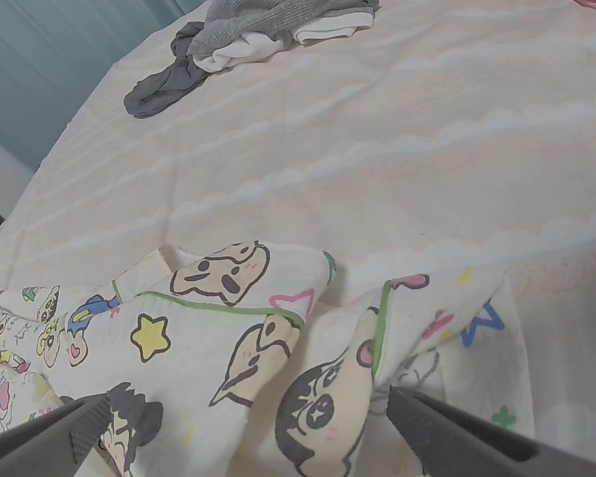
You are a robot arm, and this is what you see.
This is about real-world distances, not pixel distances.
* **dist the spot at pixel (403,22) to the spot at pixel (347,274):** 28 centimeters
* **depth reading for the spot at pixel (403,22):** 26 centimeters
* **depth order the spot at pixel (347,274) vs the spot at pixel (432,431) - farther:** the spot at pixel (347,274)
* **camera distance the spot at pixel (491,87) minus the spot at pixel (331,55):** -9 centimeters
